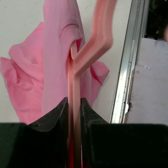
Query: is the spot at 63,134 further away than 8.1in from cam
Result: no
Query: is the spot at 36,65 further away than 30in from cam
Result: no
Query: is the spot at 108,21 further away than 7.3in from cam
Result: no
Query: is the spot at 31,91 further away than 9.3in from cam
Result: yes
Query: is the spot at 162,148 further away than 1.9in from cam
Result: no
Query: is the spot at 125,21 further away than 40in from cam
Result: no
